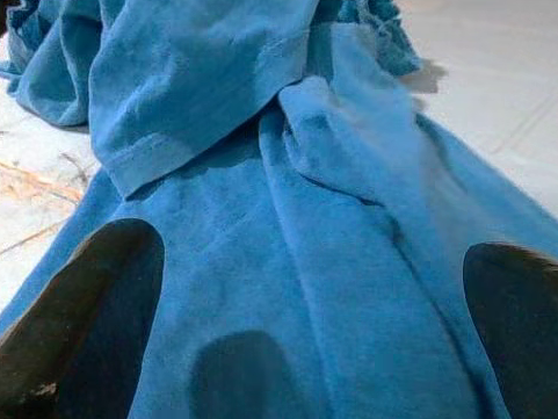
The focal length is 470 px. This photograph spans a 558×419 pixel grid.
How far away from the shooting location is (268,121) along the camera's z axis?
8.02 inches

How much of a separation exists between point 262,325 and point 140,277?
0.148ft

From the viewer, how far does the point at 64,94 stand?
26.4 centimetres

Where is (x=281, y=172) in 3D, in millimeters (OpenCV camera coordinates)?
(1, -14, 176)

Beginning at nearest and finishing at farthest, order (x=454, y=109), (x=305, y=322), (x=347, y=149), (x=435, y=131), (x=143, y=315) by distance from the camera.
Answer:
(x=143, y=315) < (x=305, y=322) < (x=347, y=149) < (x=435, y=131) < (x=454, y=109)

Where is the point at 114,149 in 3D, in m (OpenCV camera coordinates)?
(-0.067, -0.024, 0.193)

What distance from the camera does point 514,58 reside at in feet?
1.113

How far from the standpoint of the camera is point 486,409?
0.099 meters

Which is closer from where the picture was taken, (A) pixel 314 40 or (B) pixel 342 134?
(B) pixel 342 134

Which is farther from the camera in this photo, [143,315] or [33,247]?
[33,247]

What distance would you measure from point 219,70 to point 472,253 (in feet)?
0.449

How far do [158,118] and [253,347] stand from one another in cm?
11.2

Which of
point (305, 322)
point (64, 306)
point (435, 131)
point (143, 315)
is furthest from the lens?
point (435, 131)

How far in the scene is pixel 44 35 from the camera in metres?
0.265

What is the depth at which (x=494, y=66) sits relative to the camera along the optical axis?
1.074 ft

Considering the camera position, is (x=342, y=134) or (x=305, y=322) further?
(x=342, y=134)

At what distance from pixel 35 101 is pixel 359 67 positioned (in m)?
0.177

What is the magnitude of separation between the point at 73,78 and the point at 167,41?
69 mm

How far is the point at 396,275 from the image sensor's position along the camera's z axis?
126mm

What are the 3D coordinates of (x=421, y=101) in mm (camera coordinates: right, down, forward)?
(86, -65, 283)

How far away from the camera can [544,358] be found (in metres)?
0.073

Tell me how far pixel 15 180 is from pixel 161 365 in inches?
5.98

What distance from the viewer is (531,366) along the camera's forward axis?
0.253 feet
